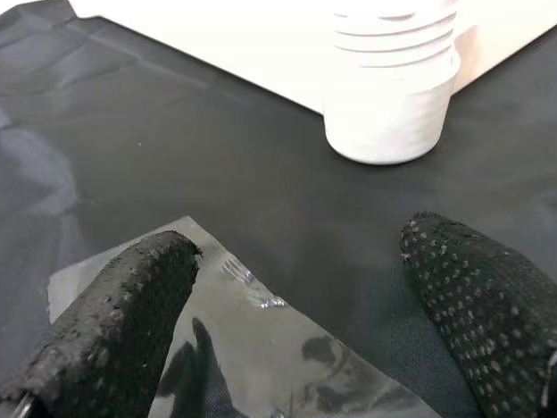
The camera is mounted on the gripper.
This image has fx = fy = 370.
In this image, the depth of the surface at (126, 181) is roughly 19.5 cm.
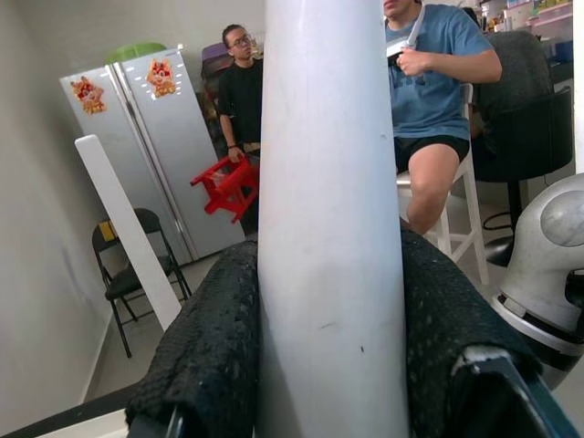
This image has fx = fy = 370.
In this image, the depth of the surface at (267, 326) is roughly 7.5 cm.
